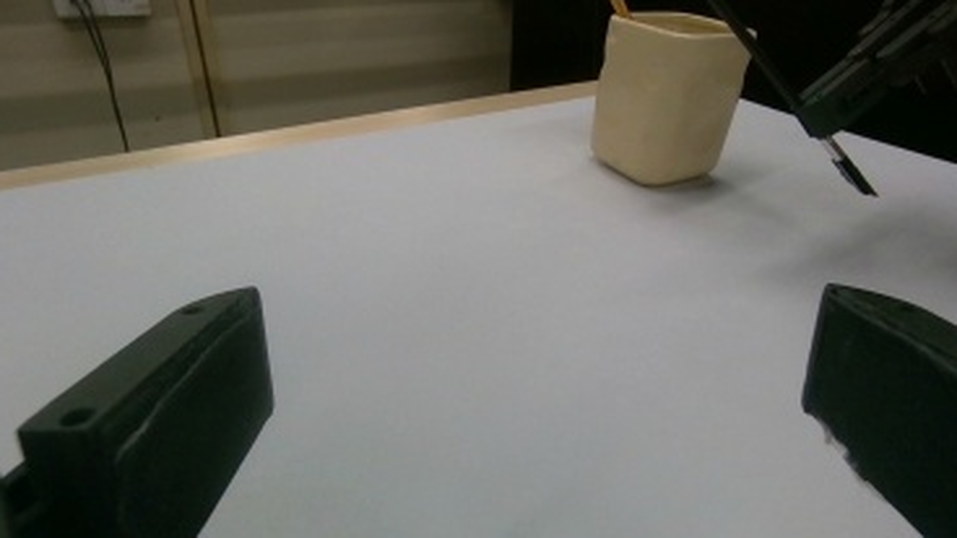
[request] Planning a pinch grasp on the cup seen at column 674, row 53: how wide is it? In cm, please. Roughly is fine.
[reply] about 10 centimeters
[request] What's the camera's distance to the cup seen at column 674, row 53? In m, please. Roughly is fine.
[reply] about 0.37 meters
